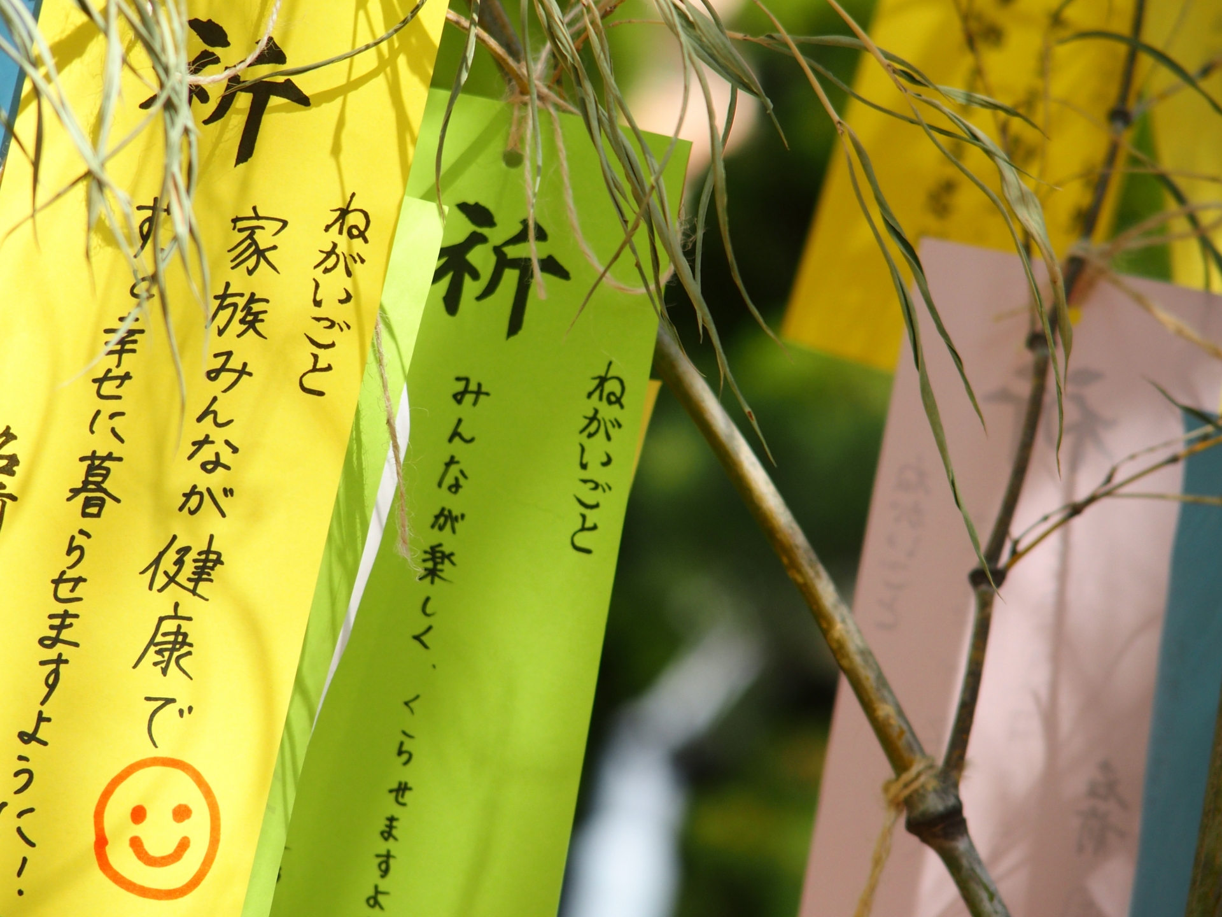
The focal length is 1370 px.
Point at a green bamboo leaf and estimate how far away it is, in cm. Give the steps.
Location: (921, 367)
Opposite edges: (844, 151), (991, 580)
Size in the image = sqrt((991 - 844)^2 + (580 - 151)^2) = 453 px
Physical size ≈ 11.0 cm
Depth = focal length * physical size / size in the image = 1370 * 11.0 / 453 = 33.3 cm
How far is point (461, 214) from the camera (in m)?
0.453
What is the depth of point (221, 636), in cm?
38.2
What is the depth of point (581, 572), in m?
0.433
